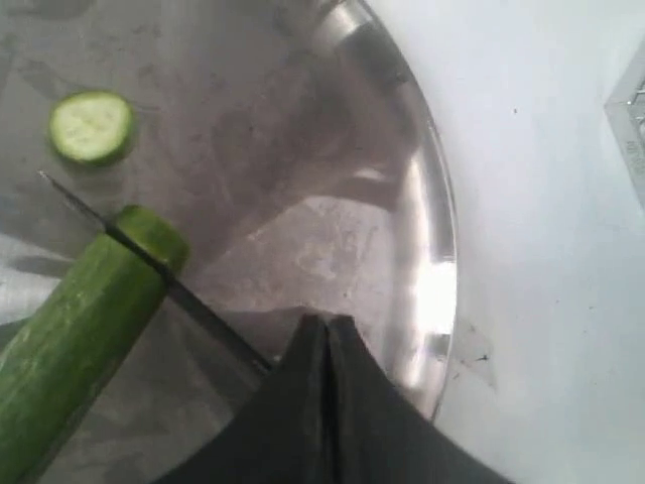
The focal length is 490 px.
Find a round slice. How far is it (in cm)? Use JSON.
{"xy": [94, 125], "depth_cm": 14.9}
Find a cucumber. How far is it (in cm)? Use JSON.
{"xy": [80, 327], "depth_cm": 13.0}
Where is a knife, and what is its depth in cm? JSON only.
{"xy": [207, 314], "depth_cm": 17.3}
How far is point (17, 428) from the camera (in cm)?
12.2
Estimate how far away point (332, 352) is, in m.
0.096
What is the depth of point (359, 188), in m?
0.213
